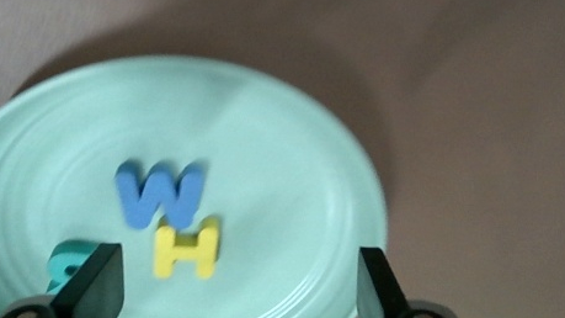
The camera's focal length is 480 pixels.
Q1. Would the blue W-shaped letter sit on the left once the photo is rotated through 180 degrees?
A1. no

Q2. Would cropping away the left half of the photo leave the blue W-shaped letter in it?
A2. no

